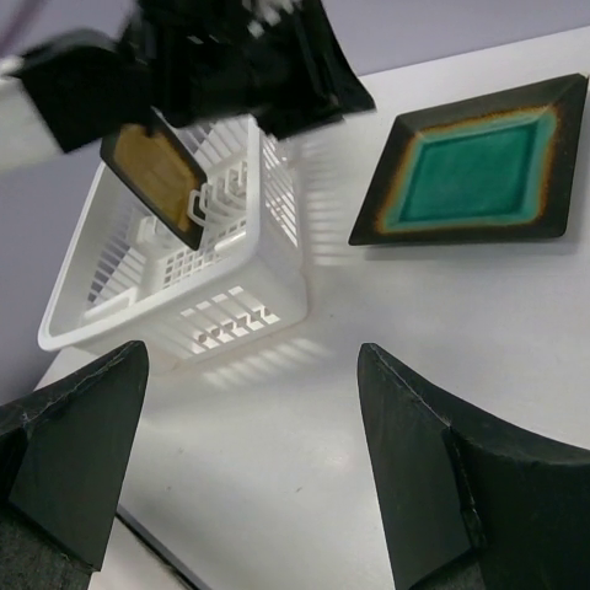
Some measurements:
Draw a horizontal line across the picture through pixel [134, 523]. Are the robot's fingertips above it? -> yes
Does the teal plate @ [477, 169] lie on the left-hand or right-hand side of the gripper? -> right
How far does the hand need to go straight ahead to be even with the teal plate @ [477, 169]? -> 336 millimeters
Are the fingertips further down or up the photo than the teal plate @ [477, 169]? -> down
